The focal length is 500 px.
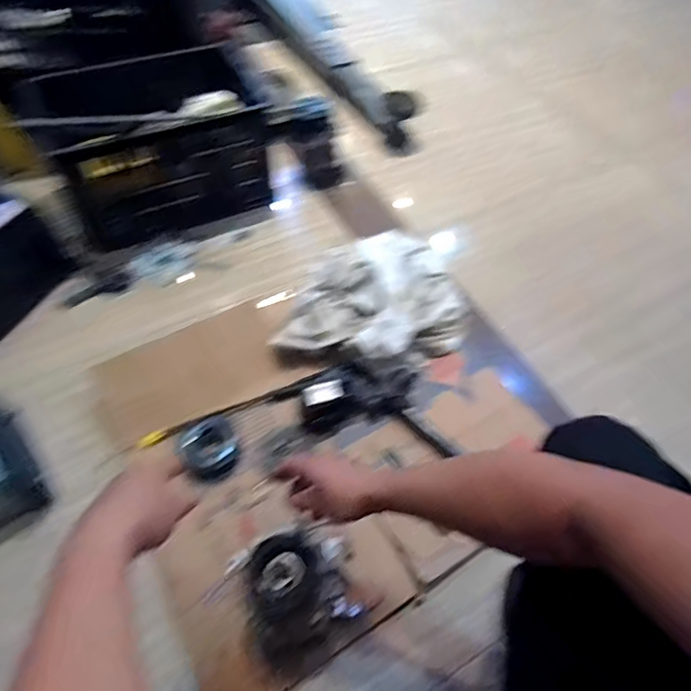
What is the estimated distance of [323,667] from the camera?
2.470 ft

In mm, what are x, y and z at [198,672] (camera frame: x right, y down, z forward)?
(-209, 467, 769)

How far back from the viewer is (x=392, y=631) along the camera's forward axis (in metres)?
0.78

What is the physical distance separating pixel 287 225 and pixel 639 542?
119.8 cm

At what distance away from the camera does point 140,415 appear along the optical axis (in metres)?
0.98

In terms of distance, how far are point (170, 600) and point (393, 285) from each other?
0.67 metres

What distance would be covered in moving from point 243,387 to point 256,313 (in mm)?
150

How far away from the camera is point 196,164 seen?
1269 mm

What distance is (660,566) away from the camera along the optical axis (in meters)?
0.33

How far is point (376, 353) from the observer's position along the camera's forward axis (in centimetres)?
95.4

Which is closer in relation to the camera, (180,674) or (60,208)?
(180,674)

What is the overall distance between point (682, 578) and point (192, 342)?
865 millimetres

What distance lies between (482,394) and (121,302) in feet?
2.85

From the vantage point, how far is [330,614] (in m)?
0.77

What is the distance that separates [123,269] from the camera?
121.2 cm

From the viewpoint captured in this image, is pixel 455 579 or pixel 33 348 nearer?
pixel 455 579

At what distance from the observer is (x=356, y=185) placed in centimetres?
137.2

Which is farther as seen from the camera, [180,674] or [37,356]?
[37,356]

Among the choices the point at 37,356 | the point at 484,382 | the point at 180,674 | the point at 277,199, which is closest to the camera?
the point at 180,674

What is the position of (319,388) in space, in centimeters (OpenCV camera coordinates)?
(-4.5, 7.6, 91.5)

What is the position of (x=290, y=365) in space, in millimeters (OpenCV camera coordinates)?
(-109, 38, 1012)

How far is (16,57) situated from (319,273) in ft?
3.62

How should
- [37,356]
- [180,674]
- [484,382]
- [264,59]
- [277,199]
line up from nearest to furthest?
1. [180,674]
2. [484,382]
3. [37,356]
4. [277,199]
5. [264,59]
